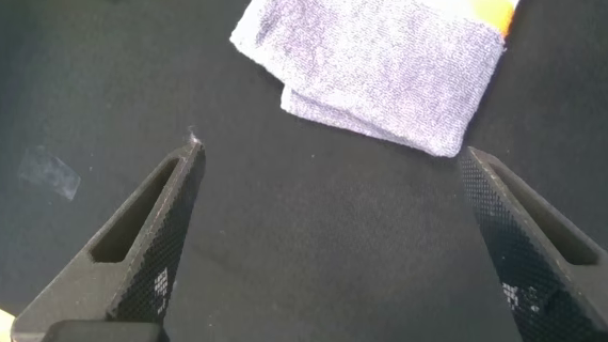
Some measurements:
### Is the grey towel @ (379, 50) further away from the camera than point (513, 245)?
yes

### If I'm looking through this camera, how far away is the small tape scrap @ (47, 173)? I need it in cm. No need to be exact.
Roughly 32 cm.

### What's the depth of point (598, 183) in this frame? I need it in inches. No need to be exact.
Depth: 10 in.

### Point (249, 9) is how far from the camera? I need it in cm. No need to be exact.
Depth: 23 cm.

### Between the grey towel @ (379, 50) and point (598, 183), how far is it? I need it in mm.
Just about 201 mm.

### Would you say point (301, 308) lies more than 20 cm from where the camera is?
yes

